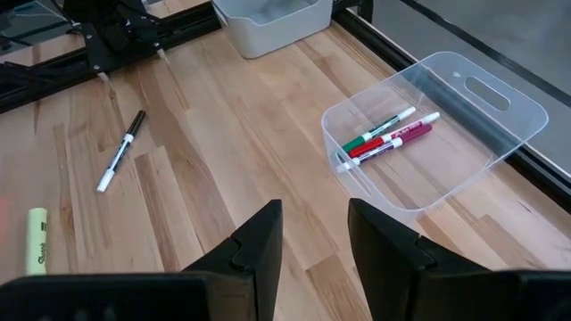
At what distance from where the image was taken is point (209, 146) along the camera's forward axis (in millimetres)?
403

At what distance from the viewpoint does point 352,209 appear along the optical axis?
96mm

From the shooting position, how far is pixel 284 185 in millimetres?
359

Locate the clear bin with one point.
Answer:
(500,116)

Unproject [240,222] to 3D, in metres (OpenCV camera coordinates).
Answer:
(-0.060, 0.072, 0.337)

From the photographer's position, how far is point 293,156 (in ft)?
1.253

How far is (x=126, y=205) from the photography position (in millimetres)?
364

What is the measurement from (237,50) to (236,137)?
19.3cm

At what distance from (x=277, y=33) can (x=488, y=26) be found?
79.34 inches

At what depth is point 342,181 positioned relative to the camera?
0.353m

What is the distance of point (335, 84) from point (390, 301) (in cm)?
40.9

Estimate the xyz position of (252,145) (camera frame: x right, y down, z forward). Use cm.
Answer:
(-5.5, -2.1, 39.7)

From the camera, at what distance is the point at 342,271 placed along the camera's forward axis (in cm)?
29.7

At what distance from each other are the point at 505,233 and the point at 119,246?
1.409ft

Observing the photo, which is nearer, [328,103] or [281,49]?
[328,103]

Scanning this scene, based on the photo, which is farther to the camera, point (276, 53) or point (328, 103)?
point (276, 53)

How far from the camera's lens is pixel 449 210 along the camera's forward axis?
321 millimetres

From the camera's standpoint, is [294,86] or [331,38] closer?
[294,86]
